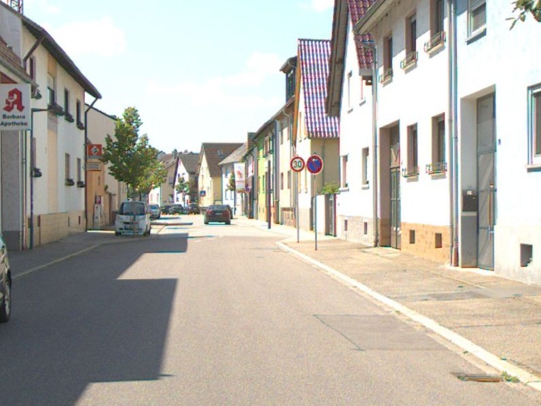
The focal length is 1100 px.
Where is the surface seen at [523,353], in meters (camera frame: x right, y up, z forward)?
(2.57, -1.46, 11.12)

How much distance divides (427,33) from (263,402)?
20.1 metres

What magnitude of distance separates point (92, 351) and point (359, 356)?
9.09 ft

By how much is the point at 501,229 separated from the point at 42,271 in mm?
11037

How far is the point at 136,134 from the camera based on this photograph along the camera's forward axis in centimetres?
4942

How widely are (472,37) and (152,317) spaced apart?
1120 centimetres

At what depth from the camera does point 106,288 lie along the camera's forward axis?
20.0 metres

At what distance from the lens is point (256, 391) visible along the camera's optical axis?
29.5 feet

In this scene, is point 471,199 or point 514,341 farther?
point 471,199

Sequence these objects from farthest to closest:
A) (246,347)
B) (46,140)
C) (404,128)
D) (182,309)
(46,140) → (404,128) → (182,309) → (246,347)

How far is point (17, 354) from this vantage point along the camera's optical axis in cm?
1148

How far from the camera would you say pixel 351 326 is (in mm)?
13917

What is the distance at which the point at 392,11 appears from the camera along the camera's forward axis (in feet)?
106

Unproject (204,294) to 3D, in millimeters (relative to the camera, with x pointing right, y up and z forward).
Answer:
(-1108, -1459, 18376)

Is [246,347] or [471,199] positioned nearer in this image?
[246,347]

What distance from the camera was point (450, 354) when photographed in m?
11.5

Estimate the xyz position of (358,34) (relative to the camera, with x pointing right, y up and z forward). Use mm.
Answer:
(2912, 5328, 36562)

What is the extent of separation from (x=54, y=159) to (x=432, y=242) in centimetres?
2144

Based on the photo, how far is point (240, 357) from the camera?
10966 mm

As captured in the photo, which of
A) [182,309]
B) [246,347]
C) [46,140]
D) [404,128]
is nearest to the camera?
[246,347]

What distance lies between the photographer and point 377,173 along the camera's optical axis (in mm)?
35133

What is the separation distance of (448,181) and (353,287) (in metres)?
6.07

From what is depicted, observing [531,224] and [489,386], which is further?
[531,224]
